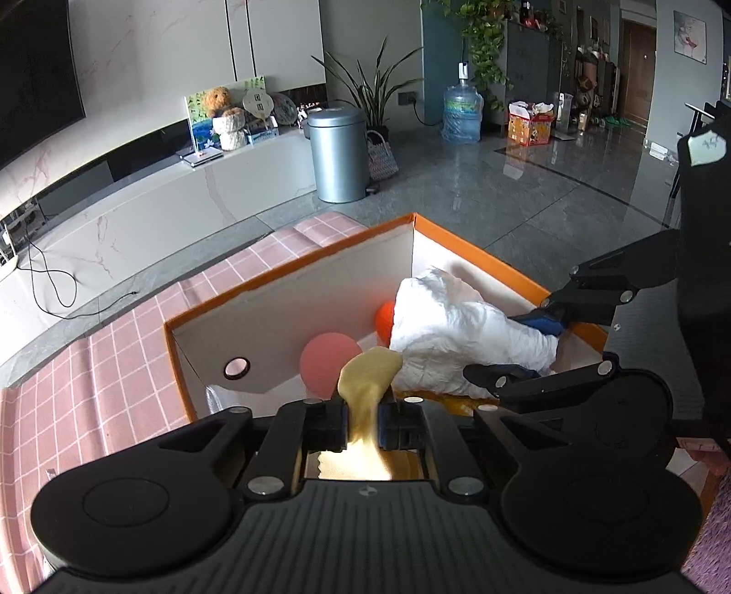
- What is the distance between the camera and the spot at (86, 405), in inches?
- 10.7 inches.
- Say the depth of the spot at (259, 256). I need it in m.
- 0.448 metres.
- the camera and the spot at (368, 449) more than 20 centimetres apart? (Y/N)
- N.
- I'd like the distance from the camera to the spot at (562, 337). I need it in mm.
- 193 millimetres.
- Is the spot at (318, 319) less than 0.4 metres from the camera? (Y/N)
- Y.
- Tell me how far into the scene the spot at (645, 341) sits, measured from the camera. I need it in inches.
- 4.1 inches.
